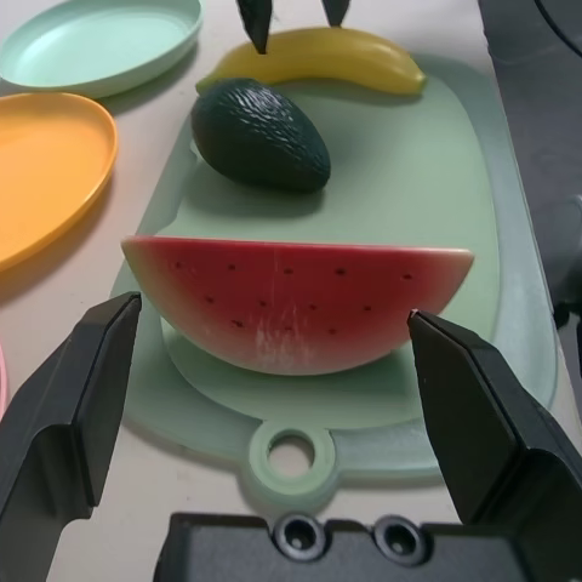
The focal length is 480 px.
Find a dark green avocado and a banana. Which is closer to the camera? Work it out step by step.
Dark green avocado: pixel (255, 136), depth ≈ 27.4 cm
Banana: pixel (365, 60), depth ≈ 33.7 cm
Compare the depths: 27.4 < 33.7
Answer: dark green avocado
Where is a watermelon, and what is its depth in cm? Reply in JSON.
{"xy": [274, 308], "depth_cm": 18.8}
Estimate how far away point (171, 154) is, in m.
0.346
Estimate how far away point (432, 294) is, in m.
0.171
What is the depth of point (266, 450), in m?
0.192
